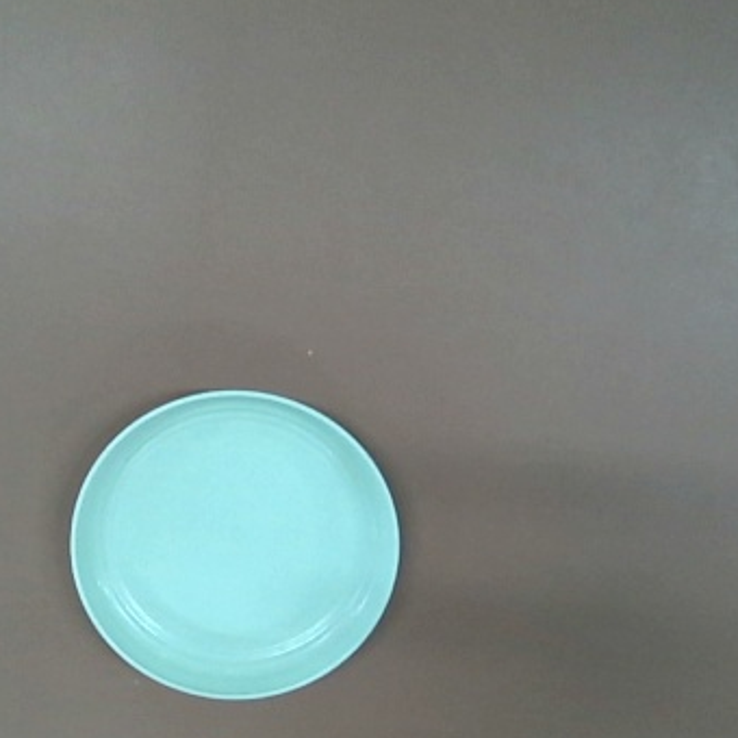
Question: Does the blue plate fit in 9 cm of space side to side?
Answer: no

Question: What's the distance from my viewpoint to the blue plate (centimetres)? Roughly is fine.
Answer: 53 cm

